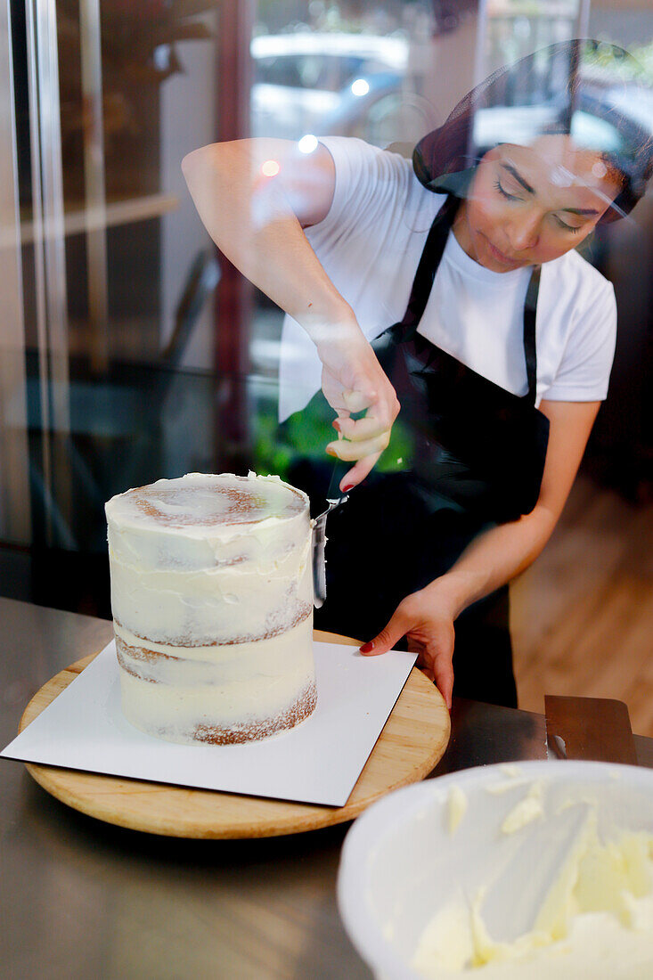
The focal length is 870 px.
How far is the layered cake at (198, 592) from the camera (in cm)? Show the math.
Edges: (210, 474), (210, 744)
Actual size ≈ 21.5 cm
Size in the image = 744 - 474 = 270 px
Depth = focal length * actual size / size in the image = 870 * 21.5 / 270 = 69.3 cm
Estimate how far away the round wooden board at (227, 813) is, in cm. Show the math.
Edges: (18, 733), (444, 754)
Actual size ≈ 31.7 cm
Size in the image = sqrt((444 - 18)^2 + (754 - 733)^2) = 427 px
Depth = focal length * actual size / size in the image = 870 * 31.7 / 427 = 64.6 cm
